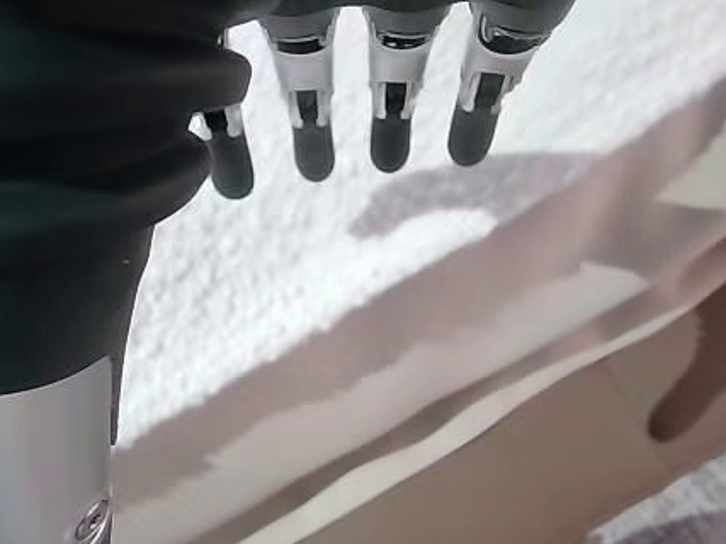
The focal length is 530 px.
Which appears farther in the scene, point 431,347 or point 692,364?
point 692,364

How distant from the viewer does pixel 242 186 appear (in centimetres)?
16.3

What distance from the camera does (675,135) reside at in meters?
0.272

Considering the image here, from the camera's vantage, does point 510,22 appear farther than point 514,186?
No

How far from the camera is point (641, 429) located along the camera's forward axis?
44.2 cm

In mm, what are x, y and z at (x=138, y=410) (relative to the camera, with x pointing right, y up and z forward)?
(-94, -58, 217)

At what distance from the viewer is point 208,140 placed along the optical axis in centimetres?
14.1

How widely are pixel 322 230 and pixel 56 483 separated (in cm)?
16.7

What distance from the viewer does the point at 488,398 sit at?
39.2 centimetres

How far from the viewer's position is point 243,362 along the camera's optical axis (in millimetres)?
225

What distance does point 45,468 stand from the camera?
65 millimetres

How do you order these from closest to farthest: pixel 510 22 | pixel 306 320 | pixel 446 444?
pixel 510 22
pixel 306 320
pixel 446 444

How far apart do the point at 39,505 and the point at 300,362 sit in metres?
0.178

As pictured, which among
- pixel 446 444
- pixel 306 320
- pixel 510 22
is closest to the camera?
pixel 510 22

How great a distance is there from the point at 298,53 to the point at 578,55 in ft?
0.562

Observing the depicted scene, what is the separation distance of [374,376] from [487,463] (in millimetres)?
171

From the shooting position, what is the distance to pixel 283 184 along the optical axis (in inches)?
9.00

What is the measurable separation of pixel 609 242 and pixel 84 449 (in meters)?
0.294

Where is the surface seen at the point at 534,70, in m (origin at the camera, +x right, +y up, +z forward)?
(0.078, 0.092, 0.248)

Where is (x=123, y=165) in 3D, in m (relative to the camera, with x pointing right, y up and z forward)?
(-0.025, 0.011, 0.054)

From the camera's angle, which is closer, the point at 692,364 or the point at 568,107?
the point at 568,107

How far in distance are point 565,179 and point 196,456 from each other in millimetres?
217

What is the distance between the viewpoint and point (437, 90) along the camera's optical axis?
242mm
